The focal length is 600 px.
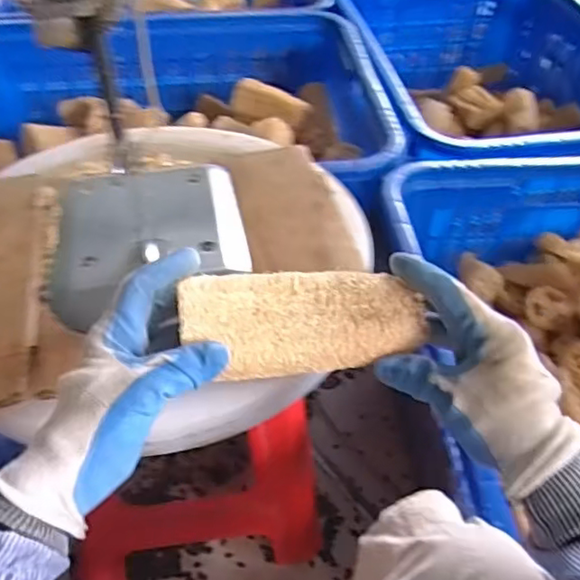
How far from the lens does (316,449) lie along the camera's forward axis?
3.397ft

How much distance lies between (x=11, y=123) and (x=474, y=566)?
4.585ft

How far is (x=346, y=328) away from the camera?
15.36 inches

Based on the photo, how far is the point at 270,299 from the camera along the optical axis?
0.403 meters

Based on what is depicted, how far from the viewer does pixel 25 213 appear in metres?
0.650

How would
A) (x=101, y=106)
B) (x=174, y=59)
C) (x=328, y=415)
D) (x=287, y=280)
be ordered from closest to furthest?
(x=287, y=280)
(x=328, y=415)
(x=101, y=106)
(x=174, y=59)

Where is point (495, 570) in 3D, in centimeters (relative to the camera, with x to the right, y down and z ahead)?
(13.7, 18.6, 38.8)

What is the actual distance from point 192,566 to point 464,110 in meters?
1.156

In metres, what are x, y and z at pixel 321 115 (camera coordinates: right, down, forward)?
(0.069, -0.381, 1.332)

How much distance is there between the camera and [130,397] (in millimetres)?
340

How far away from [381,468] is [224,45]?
1.001 m

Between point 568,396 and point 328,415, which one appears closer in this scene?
point 568,396

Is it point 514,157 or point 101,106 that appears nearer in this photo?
point 514,157

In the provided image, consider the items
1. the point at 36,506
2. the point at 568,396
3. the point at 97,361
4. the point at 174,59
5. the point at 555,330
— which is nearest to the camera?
the point at 36,506

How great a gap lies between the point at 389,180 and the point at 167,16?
75.4cm

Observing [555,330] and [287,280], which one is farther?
[555,330]

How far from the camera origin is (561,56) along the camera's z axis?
1.533m

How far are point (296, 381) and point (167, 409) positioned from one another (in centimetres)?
10.9

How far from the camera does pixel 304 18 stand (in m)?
1.385

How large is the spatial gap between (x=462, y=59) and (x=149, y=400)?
5.551 ft

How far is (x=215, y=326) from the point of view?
0.386m

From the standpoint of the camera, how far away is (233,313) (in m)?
0.392

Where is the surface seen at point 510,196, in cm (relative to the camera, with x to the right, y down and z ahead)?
(37.7, -16.0, 103.1)
